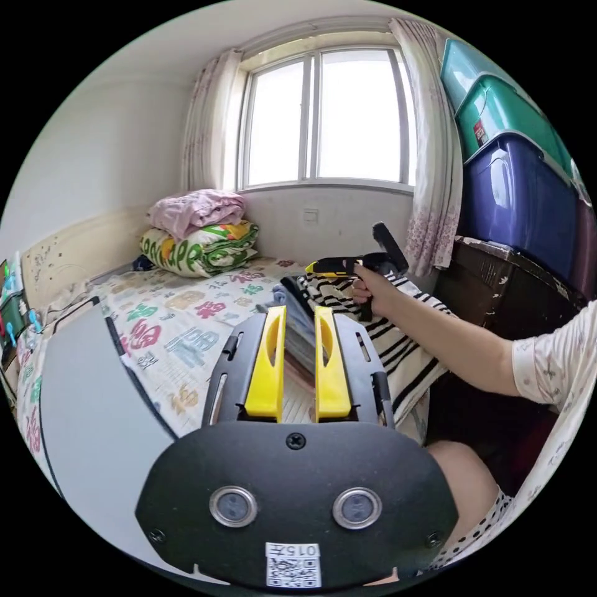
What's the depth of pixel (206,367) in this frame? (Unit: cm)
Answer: about 60.0 centimeters
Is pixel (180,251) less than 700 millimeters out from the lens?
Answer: no
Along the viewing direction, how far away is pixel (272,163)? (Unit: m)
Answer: about 1.875 meters
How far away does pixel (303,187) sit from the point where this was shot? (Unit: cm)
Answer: about 152.1 centimeters
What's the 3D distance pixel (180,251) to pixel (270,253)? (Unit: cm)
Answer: about 103.1 centimeters
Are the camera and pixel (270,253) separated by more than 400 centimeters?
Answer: no
